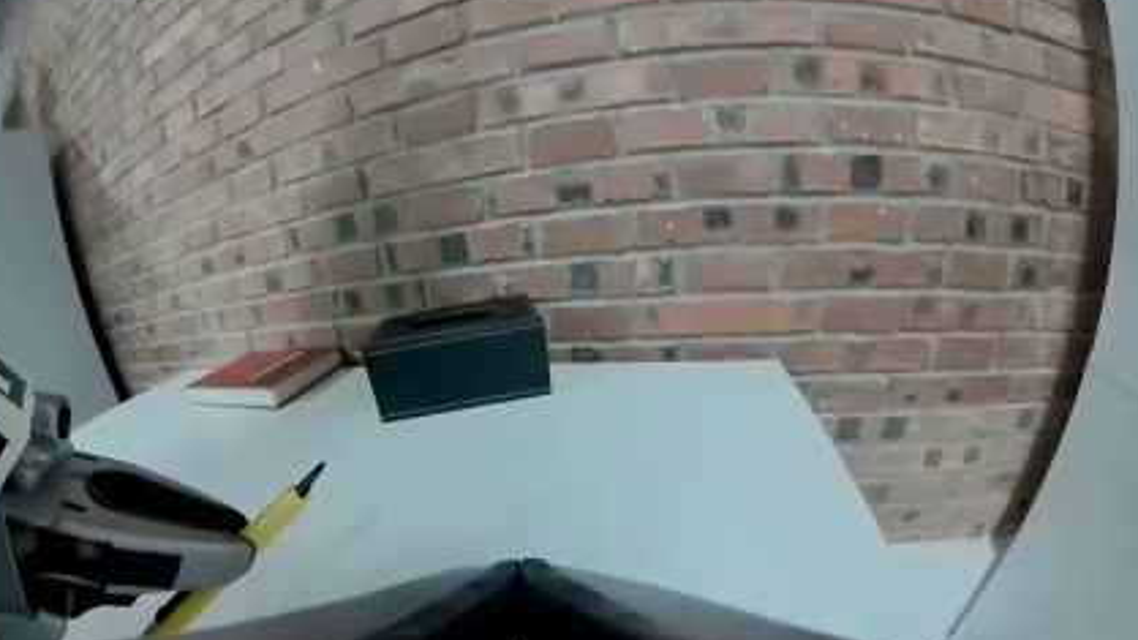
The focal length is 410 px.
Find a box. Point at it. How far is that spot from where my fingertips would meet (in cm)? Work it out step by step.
Where the fingertips would meet: at (505, 547), depth ~ 10.7 cm
Box: at (469, 352), depth ~ 43.2 cm
Forward = object depth - fingertip depth = 43.2 - 10.7 = 32.5 cm
Right of the fingertips ~ -5.8 cm
Down from the fingertips ~ -5.4 cm
Total distance = sqrt(forward**2 + right**2 + down**2) = sqrt(32.5**2 + (-5.8)**2 + (-5.4)**2) = 33.5 cm
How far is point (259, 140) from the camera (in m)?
0.552
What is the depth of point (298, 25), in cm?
46.6
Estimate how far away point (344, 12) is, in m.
0.447
